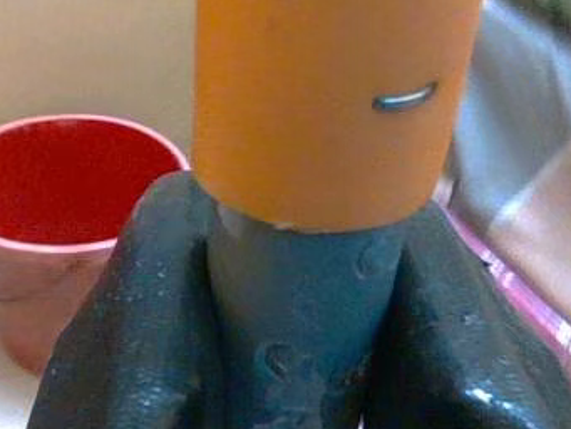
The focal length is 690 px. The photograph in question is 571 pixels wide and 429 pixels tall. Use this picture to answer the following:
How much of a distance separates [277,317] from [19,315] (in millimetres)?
805

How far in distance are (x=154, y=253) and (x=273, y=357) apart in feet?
0.052

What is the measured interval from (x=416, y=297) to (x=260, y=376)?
0.71 inches

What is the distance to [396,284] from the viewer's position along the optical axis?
71 millimetres

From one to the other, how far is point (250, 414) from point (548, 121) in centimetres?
68.4

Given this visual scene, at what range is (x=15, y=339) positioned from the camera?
33.00 inches

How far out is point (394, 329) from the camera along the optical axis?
6.9 cm

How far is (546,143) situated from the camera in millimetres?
703

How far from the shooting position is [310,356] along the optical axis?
0.070m

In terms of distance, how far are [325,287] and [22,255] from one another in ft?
2.353

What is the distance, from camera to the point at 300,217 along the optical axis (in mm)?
61

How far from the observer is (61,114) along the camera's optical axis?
962 millimetres

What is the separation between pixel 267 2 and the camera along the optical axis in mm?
63

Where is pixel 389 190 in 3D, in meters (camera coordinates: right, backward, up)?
(0.009, -0.061, 0.002)

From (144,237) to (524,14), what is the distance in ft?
2.356

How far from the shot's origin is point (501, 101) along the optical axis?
28.96 inches

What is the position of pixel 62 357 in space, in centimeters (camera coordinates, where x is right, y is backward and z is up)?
(-2.1, -6.4, -1.4)

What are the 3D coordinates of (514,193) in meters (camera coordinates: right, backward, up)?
(0.240, -0.743, 0.023)
